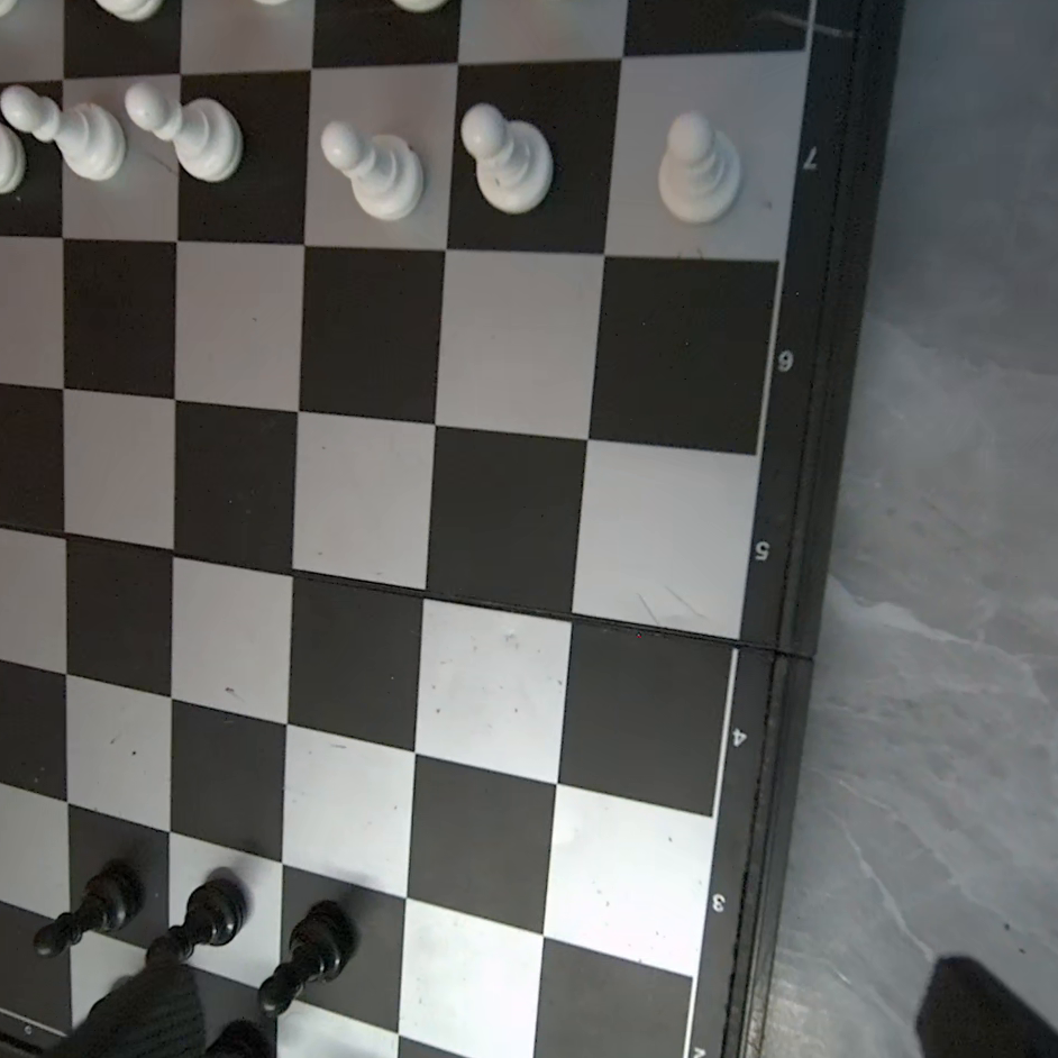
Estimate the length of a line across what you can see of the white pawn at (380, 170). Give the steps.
Physical size ≈ 2.2 cm
Edge pixels: (346, 123), (410, 211)
Apparent size = √((410 - 346)² + (211 - 123)²) = 109 px
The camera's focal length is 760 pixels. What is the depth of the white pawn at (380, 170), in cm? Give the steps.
Depth = focal length × physical size / apparent size = 760 × 2.2 / 109 = 15.3 cm
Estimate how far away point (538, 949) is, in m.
0.179
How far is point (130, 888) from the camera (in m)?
0.212
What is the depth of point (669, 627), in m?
0.162
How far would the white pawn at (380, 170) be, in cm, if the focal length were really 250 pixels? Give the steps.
Depth = focal length × physical size / apparent size = 250 × 2.2 / 109 = 5.0 cm
